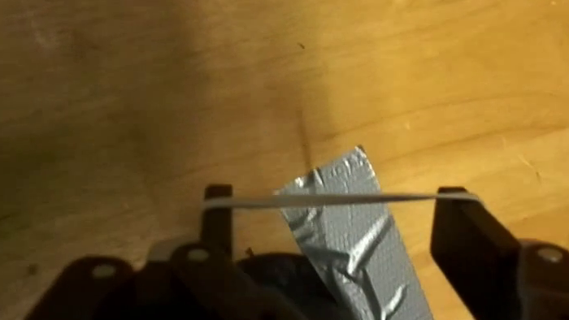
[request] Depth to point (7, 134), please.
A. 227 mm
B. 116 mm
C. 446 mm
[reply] A. 227 mm
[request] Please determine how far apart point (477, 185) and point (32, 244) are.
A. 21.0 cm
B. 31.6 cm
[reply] A. 21.0 cm
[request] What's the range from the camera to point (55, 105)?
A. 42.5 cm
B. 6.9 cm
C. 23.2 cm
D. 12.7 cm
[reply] C. 23.2 cm
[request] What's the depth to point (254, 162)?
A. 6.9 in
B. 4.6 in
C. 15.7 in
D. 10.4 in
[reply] D. 10.4 in
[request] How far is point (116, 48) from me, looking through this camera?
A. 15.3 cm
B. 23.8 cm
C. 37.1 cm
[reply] B. 23.8 cm
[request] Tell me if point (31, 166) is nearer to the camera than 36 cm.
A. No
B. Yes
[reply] B. Yes
